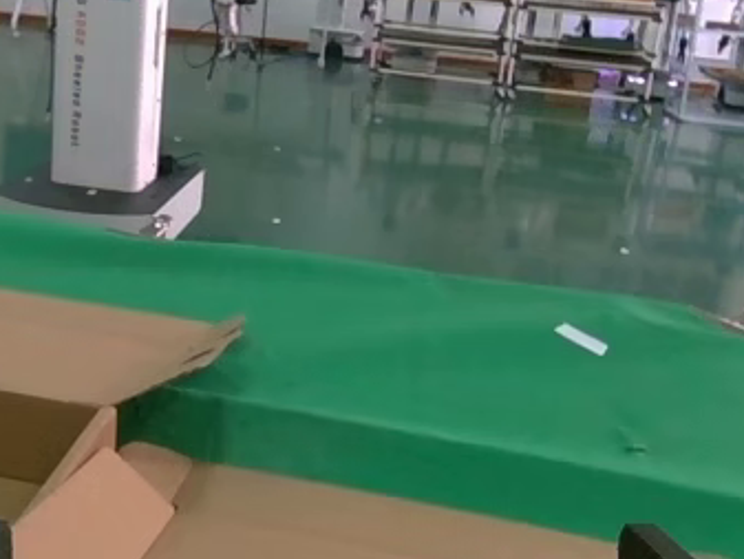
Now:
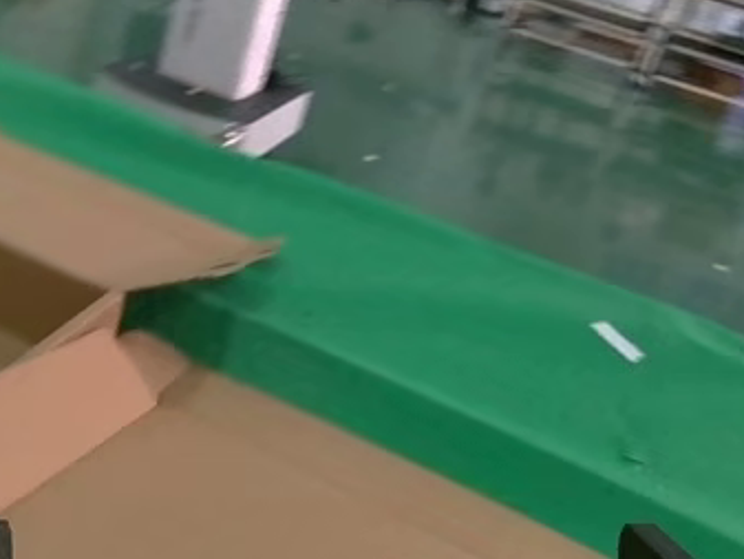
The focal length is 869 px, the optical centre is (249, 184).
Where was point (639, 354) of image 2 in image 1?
[604, 346]
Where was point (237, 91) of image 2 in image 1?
[135, 183]
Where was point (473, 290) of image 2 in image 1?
[436, 323]
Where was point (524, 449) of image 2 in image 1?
[537, 464]
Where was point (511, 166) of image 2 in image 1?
[409, 199]
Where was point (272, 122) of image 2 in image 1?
[178, 205]
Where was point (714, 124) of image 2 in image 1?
[580, 120]
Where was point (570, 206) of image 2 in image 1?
[473, 224]
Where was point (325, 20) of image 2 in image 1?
[200, 98]
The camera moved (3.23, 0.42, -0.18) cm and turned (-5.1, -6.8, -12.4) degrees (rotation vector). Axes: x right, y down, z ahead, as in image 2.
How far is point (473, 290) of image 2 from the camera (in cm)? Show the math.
Match in image 1: (436, 323)
Lens distortion: small
Without the rotation = (436, 323) rotated by (5.1, 6.8, 12.4) degrees = (516, 297)
Disparity in x = 516 − 473 = 43 px
Pixels from centre = 516 − 249 = 267 px
Depth = (focal length × move right − pixels from centre × move ahead) ÷ disparity = (869 × 3.23 − 267 × (-0.18)) ÷ 43 = (2806.87 − (-48.06)) ÷ 43 = 2854.93 ÷ 43 = 66.4 cm
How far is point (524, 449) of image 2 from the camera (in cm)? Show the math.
Match in image 1: (537, 464)
Lens distortion: small
Without the rotation = (537, 464) rotated by (5.1, 6.8, 12.4) degrees = (585, 458)
Disparity in x = 585 − 524 = 61 px
Pixels from centre = 585 − 249 = 336 px
Depth = (focal length × move right − pixels from centre × move ahead) ÷ disparity = (869 × 3.23 − 336 × (-0.18)) ÷ 61 = (2806.87 − (-60.48)) ÷ 61 = 2867.35 ÷ 61 = 47.0 cm
